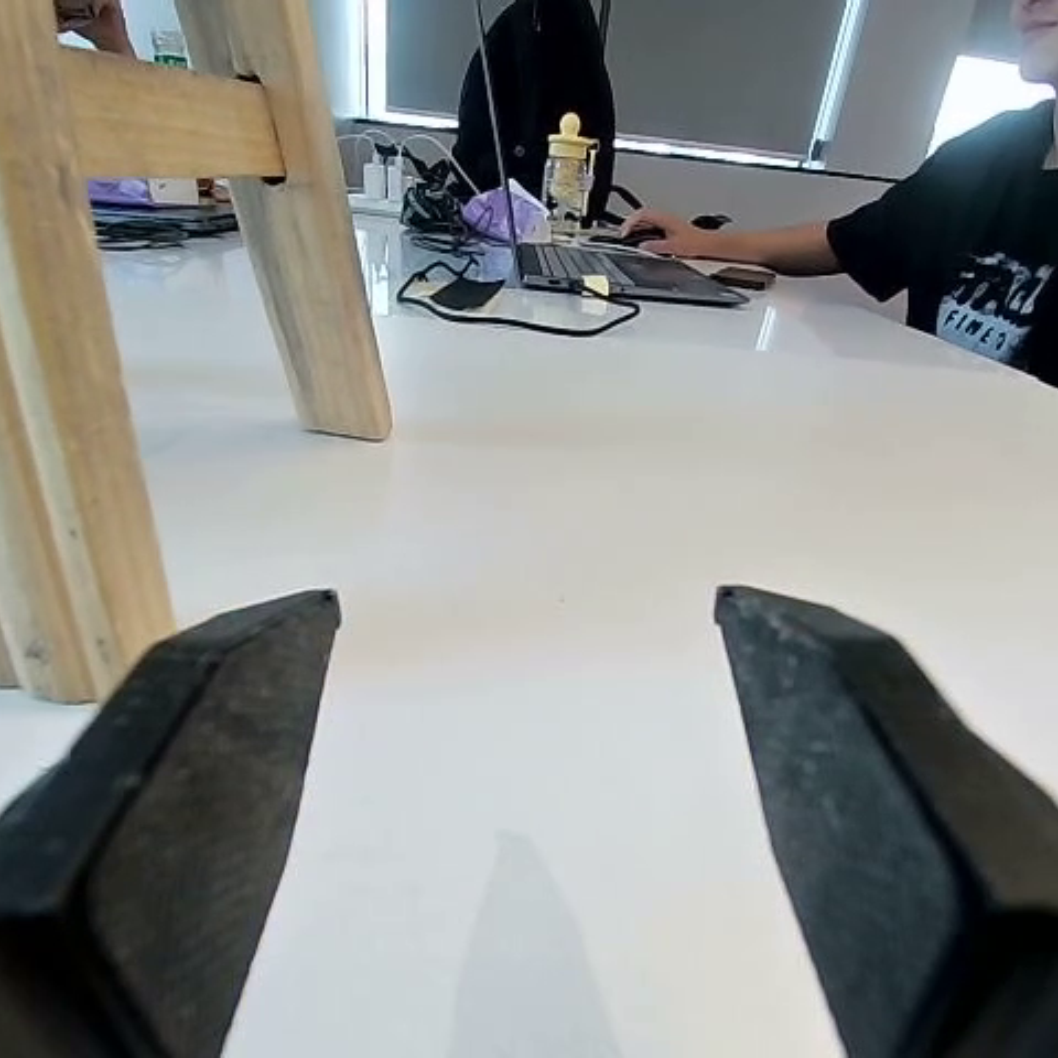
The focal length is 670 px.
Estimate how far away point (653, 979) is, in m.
0.11
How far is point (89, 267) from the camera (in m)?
0.13
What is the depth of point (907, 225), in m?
0.86
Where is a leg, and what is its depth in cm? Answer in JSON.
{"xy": [296, 225], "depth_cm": 24.1}
